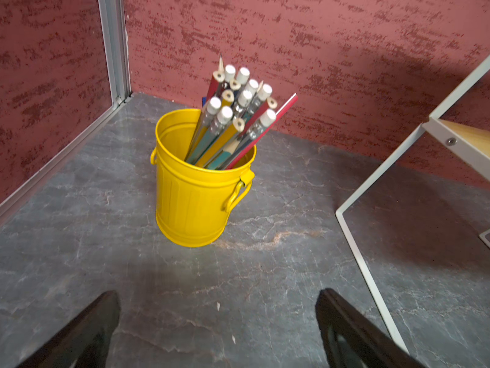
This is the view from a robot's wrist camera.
Question: The bucket at (x=192, y=204) — how far ahead of the fingertips along the approach axis? Give it in millimetres. Number only.
Answer: 99

Question: Tell me which way, left or right, the TCP should go for the bucket at (x=192, y=204).
Answer: left

